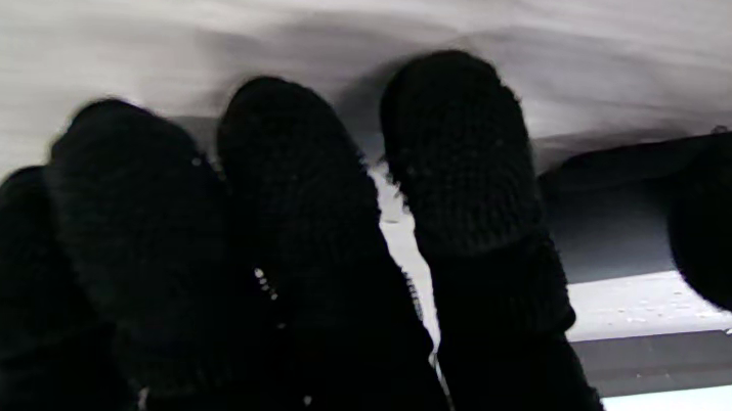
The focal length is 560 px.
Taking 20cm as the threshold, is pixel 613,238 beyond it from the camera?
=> Nope
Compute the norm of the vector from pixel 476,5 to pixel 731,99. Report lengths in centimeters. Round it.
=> 5cm
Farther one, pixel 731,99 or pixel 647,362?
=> Pixel 647,362
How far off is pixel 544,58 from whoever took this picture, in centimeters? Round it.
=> 7cm
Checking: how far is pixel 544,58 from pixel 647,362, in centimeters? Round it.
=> 57cm
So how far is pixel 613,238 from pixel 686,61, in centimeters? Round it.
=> 3cm
